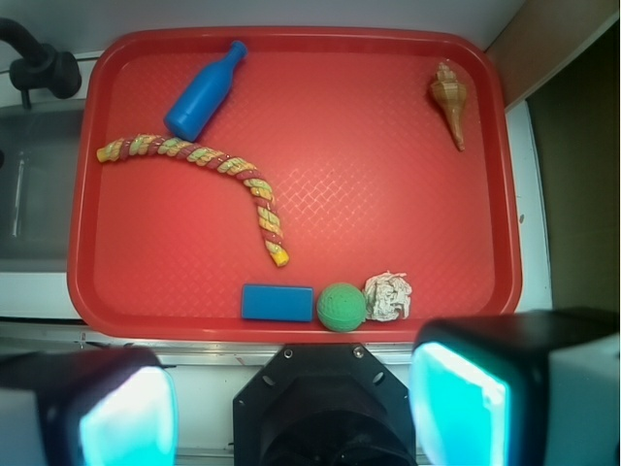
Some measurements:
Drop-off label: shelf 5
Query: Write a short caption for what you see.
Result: Assorted small items on a tray
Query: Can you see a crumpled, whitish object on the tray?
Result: Yes, near the front edge.
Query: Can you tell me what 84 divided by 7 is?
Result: 84 divided by 7 is 12.
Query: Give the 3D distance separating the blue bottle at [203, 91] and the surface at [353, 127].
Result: Approximately 0.158 meters
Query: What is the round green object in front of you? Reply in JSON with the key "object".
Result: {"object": "ball"}
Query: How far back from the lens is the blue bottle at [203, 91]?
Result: Approximately 0.313 meters
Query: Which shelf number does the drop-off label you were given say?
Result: The drop-off label says shelf 5.
